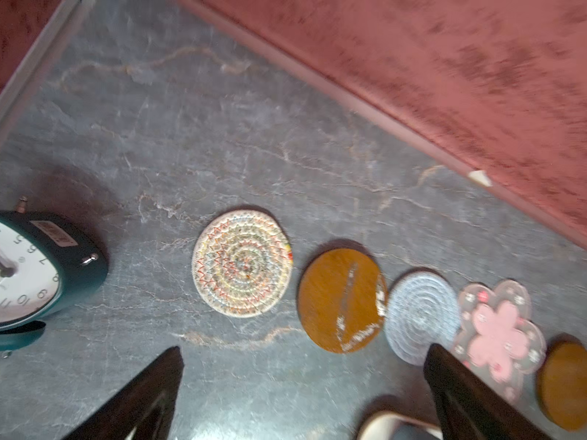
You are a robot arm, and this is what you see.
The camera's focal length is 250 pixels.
**At a constant speed, which of the clock or the pale spiral disc would the camera reach sooner if heading straight for it?**
the clock

**A rangefinder aimed at the clock accidentally measured the pale spiral disc instead. Is the resulting reading for the clock too high or too low?**
too high

**Suppose each object is pasted where the other one was. Is the clock now to the right or left of the pale spiral disc?**
right

**Sweeping across the picture rightward, which of the pale spiral disc or the clock gets touched first?**
the clock

